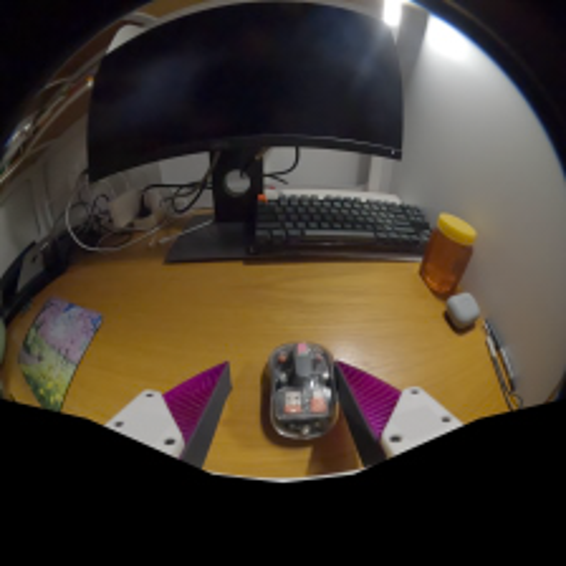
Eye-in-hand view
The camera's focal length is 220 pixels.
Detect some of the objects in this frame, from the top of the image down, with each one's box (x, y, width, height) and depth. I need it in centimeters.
1. black cable: [169, 182, 31, 18]; 52.6 cm
2. black keyboard: [253, 195, 177, 63]; 34.1 cm
3. orange bottle yellow lid: [437, 212, 41, 33]; 24.5 cm

